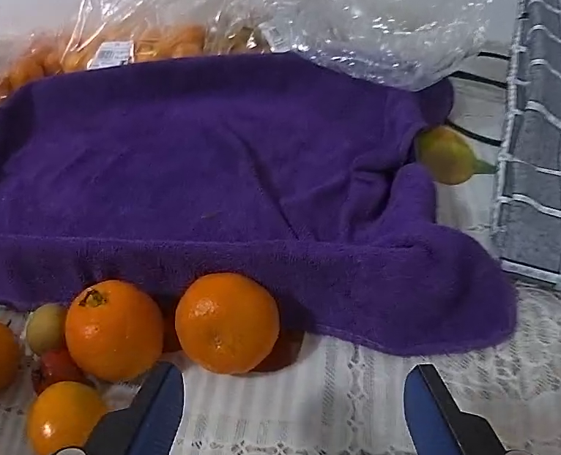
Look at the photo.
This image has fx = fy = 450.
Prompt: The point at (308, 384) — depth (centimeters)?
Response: 17.1 centimeters.

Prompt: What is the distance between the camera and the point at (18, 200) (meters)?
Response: 0.277 meters.

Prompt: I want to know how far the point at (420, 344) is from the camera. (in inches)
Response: 6.8 inches.

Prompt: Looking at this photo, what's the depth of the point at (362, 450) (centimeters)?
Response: 14.7 centimeters.

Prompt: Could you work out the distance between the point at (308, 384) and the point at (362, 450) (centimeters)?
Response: 3.5 centimeters.

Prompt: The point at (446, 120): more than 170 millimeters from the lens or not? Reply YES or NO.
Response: YES.

